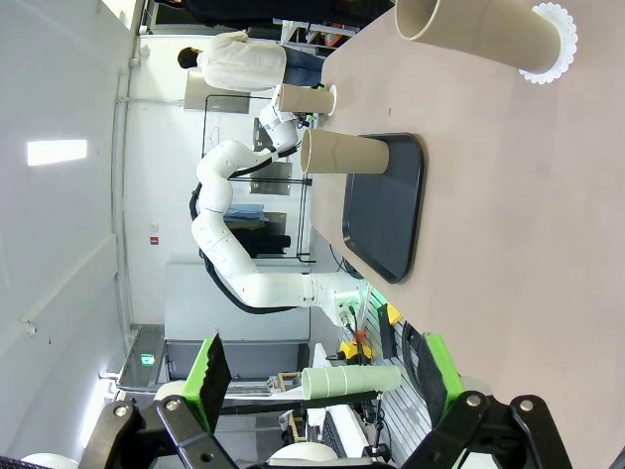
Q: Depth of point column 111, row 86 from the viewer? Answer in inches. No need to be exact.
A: ~131 in
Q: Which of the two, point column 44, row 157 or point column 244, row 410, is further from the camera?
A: point column 44, row 157
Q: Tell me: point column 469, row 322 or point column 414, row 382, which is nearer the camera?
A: point column 469, row 322
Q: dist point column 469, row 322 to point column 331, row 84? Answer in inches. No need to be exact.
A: ~34 in
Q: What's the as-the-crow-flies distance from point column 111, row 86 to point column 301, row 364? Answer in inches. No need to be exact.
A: ~176 in
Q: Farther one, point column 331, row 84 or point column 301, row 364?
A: point column 301, row 364
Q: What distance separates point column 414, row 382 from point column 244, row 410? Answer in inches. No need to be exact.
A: ~16 in
